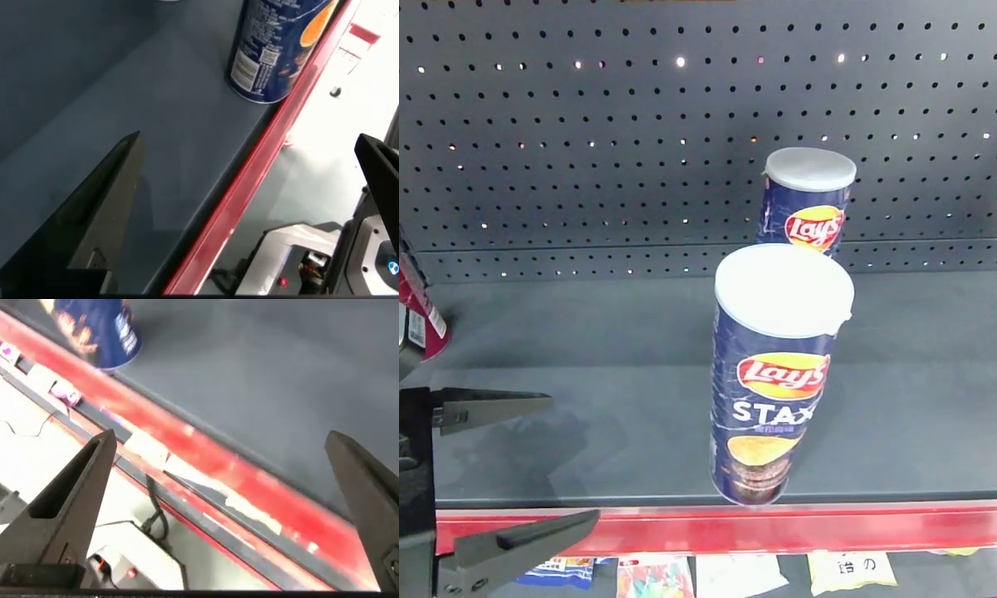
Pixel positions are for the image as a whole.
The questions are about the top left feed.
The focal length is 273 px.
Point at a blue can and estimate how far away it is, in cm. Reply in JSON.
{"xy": [273, 49], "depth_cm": 21.4}
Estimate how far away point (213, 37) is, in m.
0.290
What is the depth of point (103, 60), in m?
0.256
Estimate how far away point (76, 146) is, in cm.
21.2
